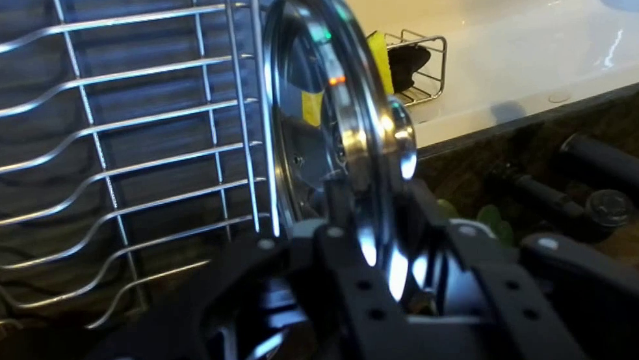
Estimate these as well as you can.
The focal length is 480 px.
**Question:** So is the spot at (283, 265) further from the camera than 280 mm, would you say? Write 1 for yes and 0 for no.
**Answer:** 0

**Question:** Going by depth from the camera, is the spot at (363, 276) the nearer one relative to the spot at (557, 46)? Write 1 for yes and 0 for no.
**Answer:** 1

**Question:** the spot at (369, 357) vs the spot at (557, 266), which is further away
**Answer:** The spot at (557, 266).

